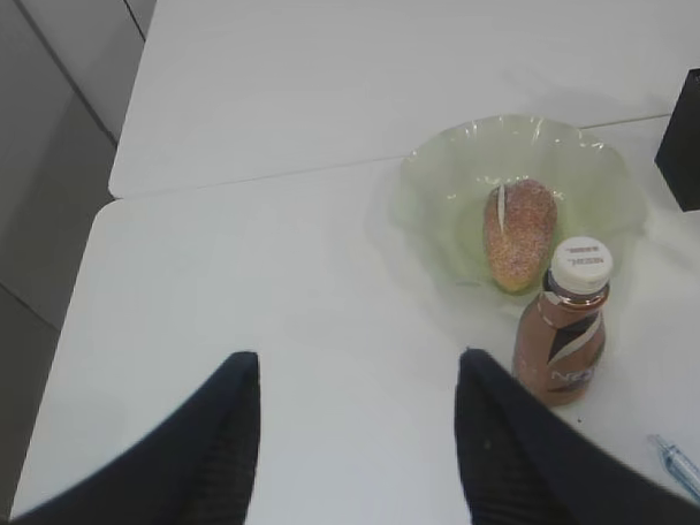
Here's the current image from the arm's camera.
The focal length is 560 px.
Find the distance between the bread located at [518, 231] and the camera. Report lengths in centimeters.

roughly 47.5 centimeters

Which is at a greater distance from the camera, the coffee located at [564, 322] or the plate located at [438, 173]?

the plate

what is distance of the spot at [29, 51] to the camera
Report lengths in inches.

roughly 42.4 inches

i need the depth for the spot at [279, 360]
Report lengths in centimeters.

roughly 50.2 centimeters

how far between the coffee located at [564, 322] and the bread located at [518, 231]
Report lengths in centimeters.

roughly 13.4 centimeters

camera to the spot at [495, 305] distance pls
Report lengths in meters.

roughly 0.503 meters

